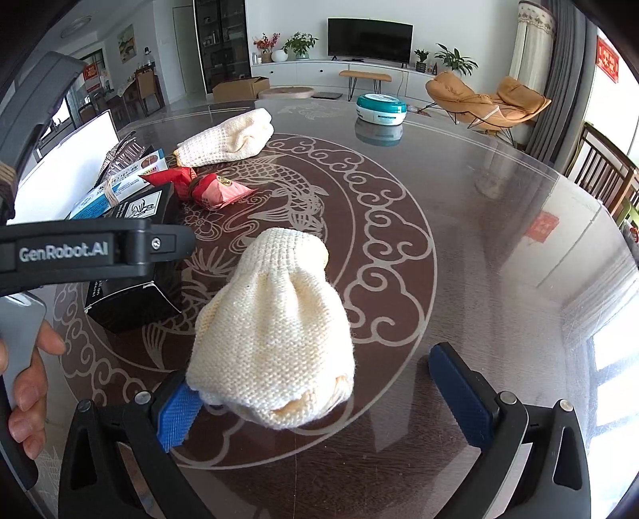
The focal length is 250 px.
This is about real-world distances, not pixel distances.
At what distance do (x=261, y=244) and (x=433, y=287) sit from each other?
10.1 centimetres

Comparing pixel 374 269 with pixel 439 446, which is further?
pixel 374 269

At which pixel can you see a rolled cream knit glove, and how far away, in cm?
(272, 335), 7.2 cm

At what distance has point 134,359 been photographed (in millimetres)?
107

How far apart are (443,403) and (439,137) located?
334mm

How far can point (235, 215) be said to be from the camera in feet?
0.577

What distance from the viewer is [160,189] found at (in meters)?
0.149

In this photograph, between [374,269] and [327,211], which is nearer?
[374,269]

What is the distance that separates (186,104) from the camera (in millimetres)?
2583

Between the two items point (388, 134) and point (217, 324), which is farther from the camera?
point (388, 134)

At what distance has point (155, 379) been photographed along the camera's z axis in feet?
0.336

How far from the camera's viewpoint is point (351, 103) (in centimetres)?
36.2

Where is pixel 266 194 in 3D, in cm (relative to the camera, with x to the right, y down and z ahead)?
(-4.7, -6.5, 19.1)

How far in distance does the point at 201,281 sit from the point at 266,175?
0.389 feet

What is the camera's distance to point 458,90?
126.0 cm

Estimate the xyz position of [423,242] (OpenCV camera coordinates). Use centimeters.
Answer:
(6.8, -2.1, 15.9)

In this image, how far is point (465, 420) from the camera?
0.068 metres

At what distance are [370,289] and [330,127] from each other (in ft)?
0.811

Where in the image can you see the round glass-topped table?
(479, 240)
